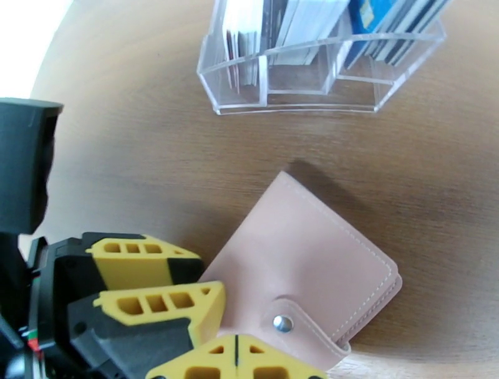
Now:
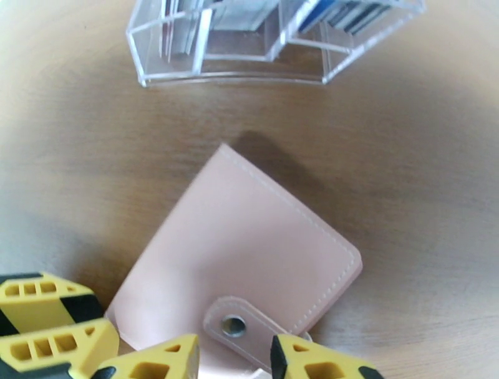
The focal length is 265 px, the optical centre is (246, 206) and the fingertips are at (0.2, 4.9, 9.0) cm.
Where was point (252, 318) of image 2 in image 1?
[300, 320]
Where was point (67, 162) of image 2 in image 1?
[151, 177]
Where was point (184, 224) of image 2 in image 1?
[251, 237]
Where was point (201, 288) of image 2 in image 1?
[262, 288]
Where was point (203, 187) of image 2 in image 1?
[268, 206]
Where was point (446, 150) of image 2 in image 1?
[490, 172]
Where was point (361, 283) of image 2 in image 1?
[408, 299]
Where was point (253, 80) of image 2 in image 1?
[313, 111]
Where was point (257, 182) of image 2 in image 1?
[308, 204]
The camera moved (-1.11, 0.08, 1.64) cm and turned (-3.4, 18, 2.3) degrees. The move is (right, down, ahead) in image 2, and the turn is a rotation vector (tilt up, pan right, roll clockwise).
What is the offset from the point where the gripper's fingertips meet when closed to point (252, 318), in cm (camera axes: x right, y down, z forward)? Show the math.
Same point in image 1: (300, 320)
Lens distortion: too large to triangulate
Depth by eye ≈ 10.0 cm
Right of the camera ≈ 0.3 cm
Down from the camera ≈ 4.6 cm
From the fingertips = (right, down, depth) - fingertips = (0.3, 4.6, 10.0) - (0.2, 4.9, 9.0) = (0.1, -0.3, 1.0) cm
Between the fingers? maybe
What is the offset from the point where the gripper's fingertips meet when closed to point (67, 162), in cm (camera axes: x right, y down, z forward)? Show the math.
Same point in image 1: (151, 177)
Lens distortion: too large to triangulate
Depth by eye ≈ 12.9 cm
Right of the camera ≈ -10.8 cm
Down from the camera ≈ -2.6 cm
From the fingertips = (right, down, depth) - fingertips = (-10.8, -2.6, 12.9) - (0.2, 4.9, 9.0) = (-11.0, -7.5, 3.9) cm
Between the fingers? no
